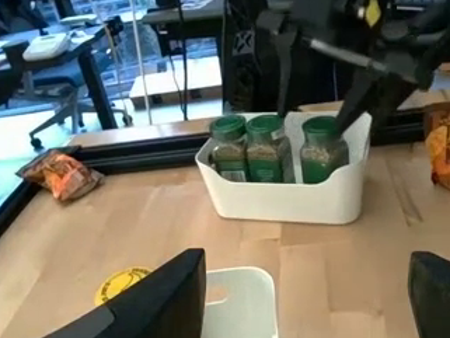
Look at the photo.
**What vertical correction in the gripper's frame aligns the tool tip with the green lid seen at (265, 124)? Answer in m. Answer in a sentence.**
You'd move 0.05 m down.

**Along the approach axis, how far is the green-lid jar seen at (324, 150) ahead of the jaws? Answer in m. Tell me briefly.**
0.38 m more.

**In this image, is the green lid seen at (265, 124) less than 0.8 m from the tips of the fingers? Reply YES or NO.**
YES

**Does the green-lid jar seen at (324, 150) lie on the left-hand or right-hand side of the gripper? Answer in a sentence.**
The answer is right.

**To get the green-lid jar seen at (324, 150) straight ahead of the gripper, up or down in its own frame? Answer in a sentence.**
The gripper should go down.

